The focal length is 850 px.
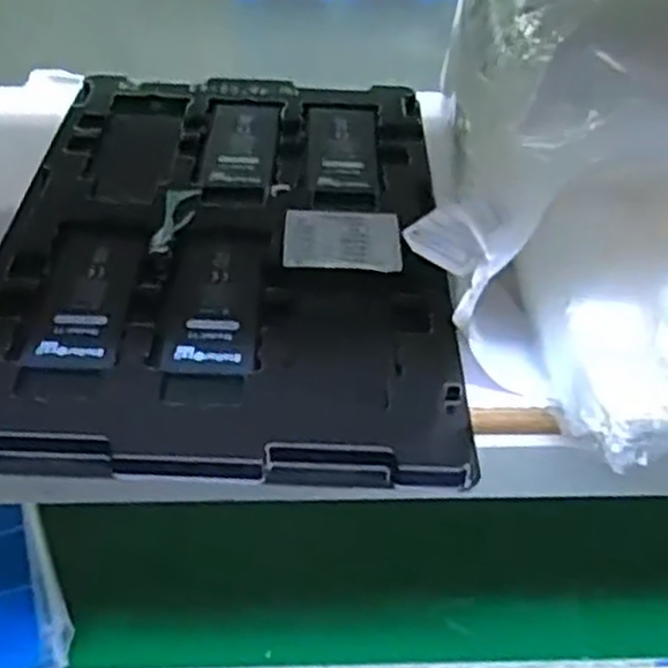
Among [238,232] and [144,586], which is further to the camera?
[144,586]

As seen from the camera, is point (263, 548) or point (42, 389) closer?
point (42, 389)

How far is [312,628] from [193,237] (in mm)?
290

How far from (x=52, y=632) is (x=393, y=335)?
277 mm

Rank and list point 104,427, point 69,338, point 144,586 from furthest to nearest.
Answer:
1. point 144,586
2. point 69,338
3. point 104,427

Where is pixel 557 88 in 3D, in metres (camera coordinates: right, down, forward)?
(0.092, -0.101, 0.350)

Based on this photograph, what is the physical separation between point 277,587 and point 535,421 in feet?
0.898

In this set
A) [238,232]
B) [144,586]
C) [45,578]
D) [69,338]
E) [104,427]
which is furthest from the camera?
[144,586]

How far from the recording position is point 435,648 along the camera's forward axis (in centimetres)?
58.1

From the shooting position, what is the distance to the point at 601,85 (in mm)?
343

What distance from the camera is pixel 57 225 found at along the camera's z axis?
17.47 inches

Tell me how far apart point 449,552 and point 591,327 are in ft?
0.883

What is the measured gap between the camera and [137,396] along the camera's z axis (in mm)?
359

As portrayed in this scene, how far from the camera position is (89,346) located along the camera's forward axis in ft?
1.260

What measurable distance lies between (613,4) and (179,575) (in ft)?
1.401

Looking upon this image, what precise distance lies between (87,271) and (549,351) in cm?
22.5

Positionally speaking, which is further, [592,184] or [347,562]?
[347,562]

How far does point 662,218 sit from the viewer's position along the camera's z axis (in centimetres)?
35.7

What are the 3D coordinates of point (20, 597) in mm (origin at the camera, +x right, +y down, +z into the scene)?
(-184, 154, 500)

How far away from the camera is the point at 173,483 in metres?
0.387

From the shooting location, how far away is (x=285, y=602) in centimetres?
58.3

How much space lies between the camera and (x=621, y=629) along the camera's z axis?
57.7cm

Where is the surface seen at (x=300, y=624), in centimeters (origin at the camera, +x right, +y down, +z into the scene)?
(-2.3, 19.5, 58.2)
